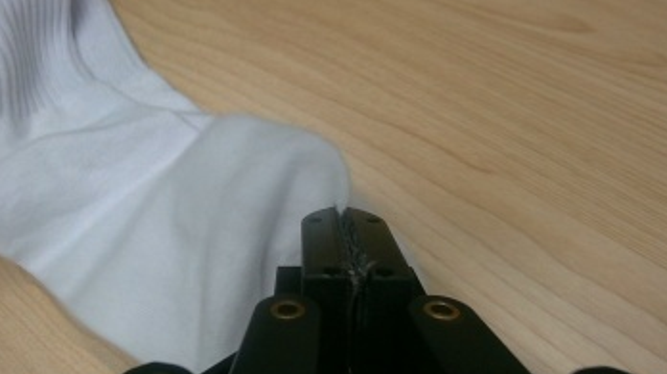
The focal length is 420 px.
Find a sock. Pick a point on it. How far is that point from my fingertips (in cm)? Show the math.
Where the fingertips would meet: at (331, 250), depth ≈ 11.2 cm
Sock: at (144, 206), depth ≈ 16.0 cm
Forward = object depth - fingertip depth = 16.0 - 11.2 = 4.8 cm
Right of the fingertips ≈ -6.8 cm
Down from the fingertips ≈ -1.4 cm
Total distance = √(forward² + right² + down²) = √(4.8² + (-6.8)² + (-1.4)²) = 8.4 cm
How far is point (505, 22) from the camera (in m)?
0.195
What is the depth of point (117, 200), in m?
0.162
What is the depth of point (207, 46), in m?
0.196
